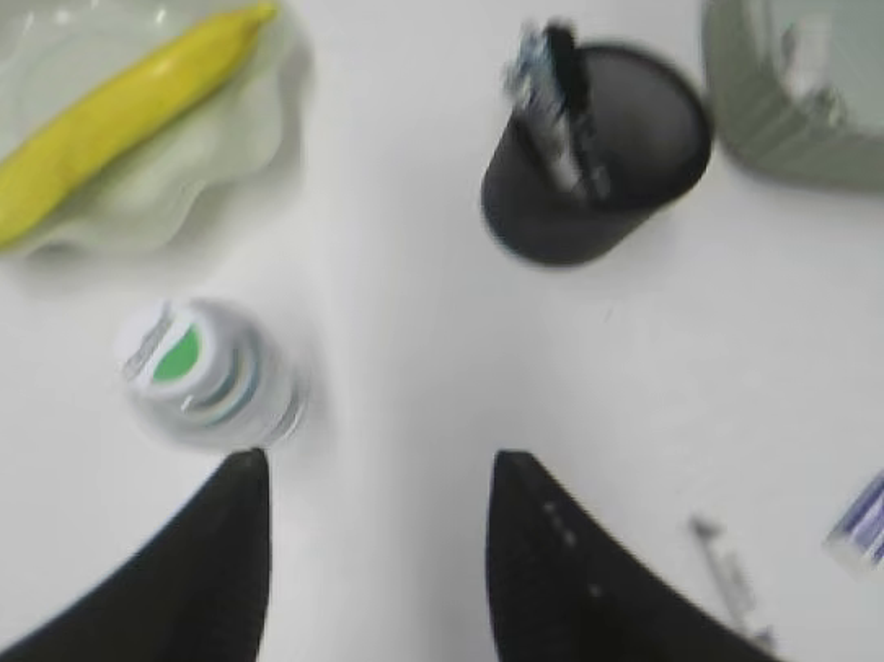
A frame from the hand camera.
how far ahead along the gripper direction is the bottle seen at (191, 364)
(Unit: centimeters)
Around 11.3 centimeters.

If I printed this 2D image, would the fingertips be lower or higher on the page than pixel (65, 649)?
Higher.

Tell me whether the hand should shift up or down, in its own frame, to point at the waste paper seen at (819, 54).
Up.

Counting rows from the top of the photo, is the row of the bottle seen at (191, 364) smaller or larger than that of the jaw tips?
Smaller.

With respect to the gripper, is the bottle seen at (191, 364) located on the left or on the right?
Left.

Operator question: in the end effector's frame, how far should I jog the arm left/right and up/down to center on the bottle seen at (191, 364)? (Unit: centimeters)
Left by 5.3 centimeters / down by 2.8 centimeters.

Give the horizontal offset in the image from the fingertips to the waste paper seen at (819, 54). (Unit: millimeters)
Right by 244 millimeters.

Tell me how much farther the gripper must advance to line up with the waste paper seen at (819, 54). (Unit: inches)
Around 14.2 inches.

